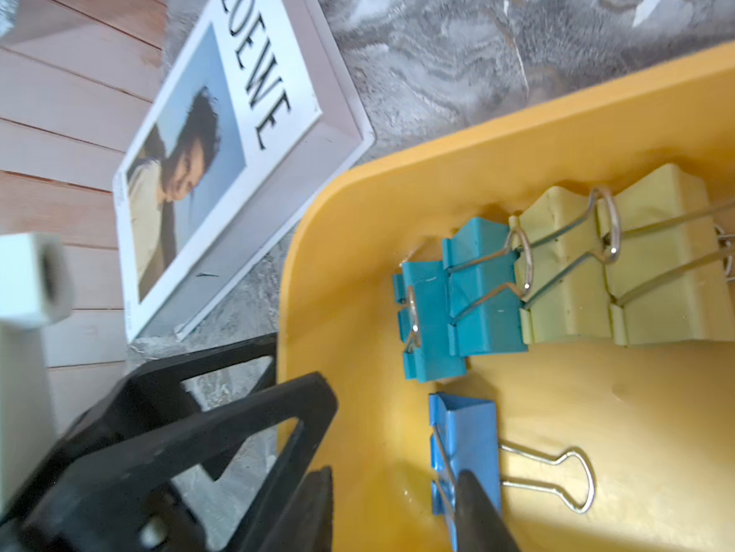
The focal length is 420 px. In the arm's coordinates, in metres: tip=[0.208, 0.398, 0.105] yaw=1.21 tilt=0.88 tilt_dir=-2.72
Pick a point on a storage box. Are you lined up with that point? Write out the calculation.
Storage box: pixel (723, 81)
Spot straight below the gripper: (548, 413)
Offset right in the image ≈ 0.063 m
Offset up in the image ≈ 0.088 m
Image right, in the arm's axes = (cos(yaw), sin(yaw)) = (cos(1.21), sin(1.21)) = (0.353, 0.936)
Image up, in the arm's axes = (-sin(yaw), cos(yaw)) = (-0.936, 0.353)
Move = offset right * image right + offset up * image up = 0.063 * (0.353, 0.936) + 0.088 * (-0.936, 0.353) = (-0.060, 0.090) m
Target = tip + move = (0.208, 0.398) + (-0.060, 0.090) = (0.148, 0.488) m
Length of the move = sqrt((-0.060)^2 + 0.090^2) = 0.108 m
Lined up (within 0.02 m)? 0.108 >= 0.02, so no
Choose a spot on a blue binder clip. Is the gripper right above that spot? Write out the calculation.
Blue binder clip: pixel (465, 435)
Spot straight below the gripper: (548, 413)
Offset right in the image ≈ -0.027 m
Offset up in the image ≈ -0.009 m
Image right, in the arm's axes = (cos(yaw), sin(yaw)) = (cos(1.21), sin(1.21)) = (0.353, 0.936)
Image up, in the arm's axes = (-sin(yaw), cos(yaw)) = (-0.936, 0.353)
Move = offset right * image right + offset up * image up = -0.027 * (0.353, 0.936) + (-0.009) * (-0.936, 0.353) = (-0.001, -0.028) m
Target = tip + move = (0.208, 0.398) + (-0.001, -0.028) = (0.207, 0.370) m
Length of the move = sqrt((-0.001)^2 + (-0.028)^2) = 0.028 m
Lined up (within 0.02 m)? 0.028 >= 0.02, so no
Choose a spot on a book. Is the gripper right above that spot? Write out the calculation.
Book: pixel (221, 145)
Spot straight below the gripper: (548, 413)
Offset right in the image ≈ -0.196 m
Offset up in the image ≈ 0.137 m
Image right, in the arm's axes = (cos(yaw), sin(yaw)) = (cos(1.21), sin(1.21)) = (0.353, 0.936)
Image up, in the arm's axes = (-sin(yaw), cos(yaw)) = (-0.936, 0.353)
Move = offset right * image right + offset up * image up = -0.196 * (0.353, 0.936) + 0.137 * (-0.936, 0.353) = (-0.197, -0.135) m
Target = tip + move = (0.208, 0.398) + (-0.197, -0.135) = (0.011, 0.263) m
Length of the move = sqrt((-0.197)^2 + (-0.135)^2) = 0.239 m
Lined up (within 0.02 m)? 0.239 >= 0.02, so no
